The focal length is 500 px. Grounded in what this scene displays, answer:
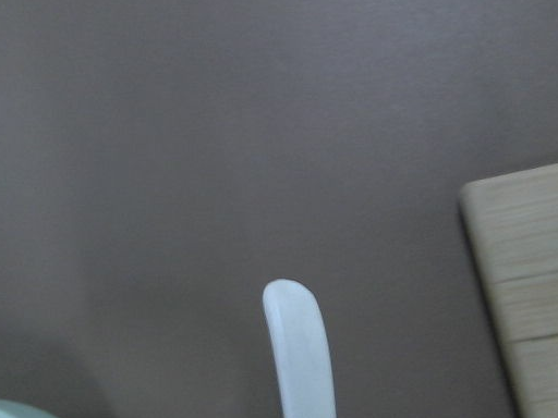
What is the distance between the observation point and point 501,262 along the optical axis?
0.648 feet

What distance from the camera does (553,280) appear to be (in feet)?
0.632

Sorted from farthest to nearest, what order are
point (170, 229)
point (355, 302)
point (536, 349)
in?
point (170, 229) > point (355, 302) > point (536, 349)

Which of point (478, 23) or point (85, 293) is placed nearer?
point (478, 23)

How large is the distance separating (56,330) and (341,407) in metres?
0.144

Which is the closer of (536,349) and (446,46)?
(536,349)

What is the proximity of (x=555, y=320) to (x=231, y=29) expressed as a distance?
0.195m

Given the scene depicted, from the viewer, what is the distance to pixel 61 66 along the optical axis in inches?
10.69

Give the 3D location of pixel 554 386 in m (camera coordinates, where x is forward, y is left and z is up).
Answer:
(0.187, -0.101, -0.065)

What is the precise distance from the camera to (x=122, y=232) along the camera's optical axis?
25.1 centimetres

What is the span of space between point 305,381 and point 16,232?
0.194 m

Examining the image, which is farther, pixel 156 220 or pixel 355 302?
pixel 156 220

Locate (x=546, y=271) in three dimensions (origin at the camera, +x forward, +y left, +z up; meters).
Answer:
(0.194, -0.102, -0.024)

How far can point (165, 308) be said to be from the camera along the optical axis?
24.1 cm

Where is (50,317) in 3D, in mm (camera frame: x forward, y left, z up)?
(252, 115, -55)

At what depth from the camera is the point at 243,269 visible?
23.5 centimetres

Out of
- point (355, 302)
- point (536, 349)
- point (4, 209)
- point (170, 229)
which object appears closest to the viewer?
point (536, 349)

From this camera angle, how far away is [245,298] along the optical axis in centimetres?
23.3

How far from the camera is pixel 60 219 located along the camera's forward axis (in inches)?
10.18

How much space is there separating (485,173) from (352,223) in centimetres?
6.1

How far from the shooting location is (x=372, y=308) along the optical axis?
0.725 ft

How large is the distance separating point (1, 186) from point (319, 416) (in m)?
0.219

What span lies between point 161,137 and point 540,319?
0.186m
